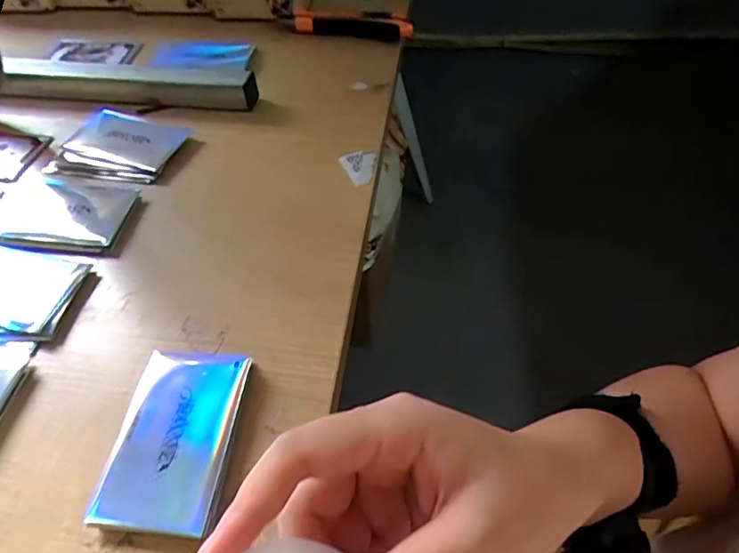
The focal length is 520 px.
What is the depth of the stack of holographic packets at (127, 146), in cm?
44.5
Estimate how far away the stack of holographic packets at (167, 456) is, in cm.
27.9
